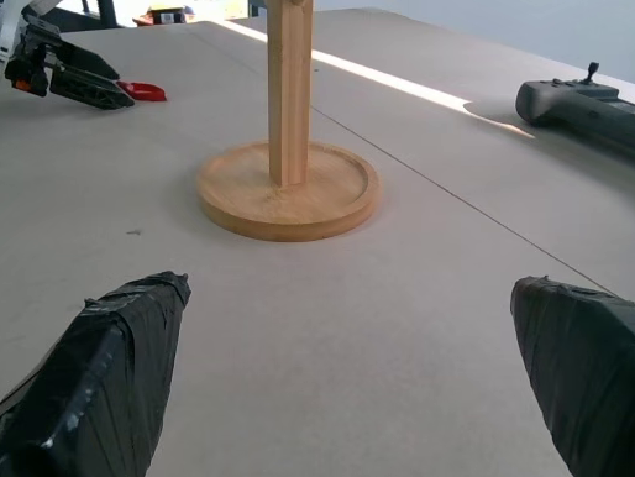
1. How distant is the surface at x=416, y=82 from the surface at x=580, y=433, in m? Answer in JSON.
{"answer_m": 0.527}
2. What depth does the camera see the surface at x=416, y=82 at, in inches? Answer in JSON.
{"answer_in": 22.0}
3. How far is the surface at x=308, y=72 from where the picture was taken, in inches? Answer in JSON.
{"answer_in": 11.6}
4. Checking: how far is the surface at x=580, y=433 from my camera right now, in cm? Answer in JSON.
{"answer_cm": 7.7}
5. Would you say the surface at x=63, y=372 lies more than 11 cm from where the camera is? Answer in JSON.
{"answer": false}
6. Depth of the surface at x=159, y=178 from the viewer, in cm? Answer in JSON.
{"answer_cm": 34.9}
